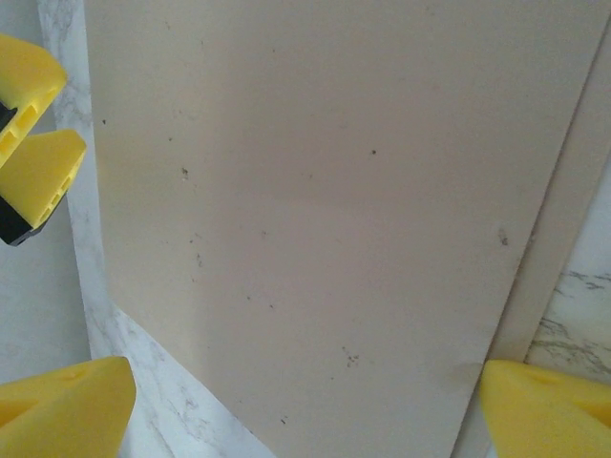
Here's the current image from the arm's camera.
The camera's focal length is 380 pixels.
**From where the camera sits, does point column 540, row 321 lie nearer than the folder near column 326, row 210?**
yes

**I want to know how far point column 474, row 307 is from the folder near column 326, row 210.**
5.1 centimeters

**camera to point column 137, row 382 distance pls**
33.0 centimeters

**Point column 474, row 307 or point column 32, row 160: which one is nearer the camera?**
point column 474, row 307

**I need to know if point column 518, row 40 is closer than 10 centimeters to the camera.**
yes

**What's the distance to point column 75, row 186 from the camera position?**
36.6 centimeters

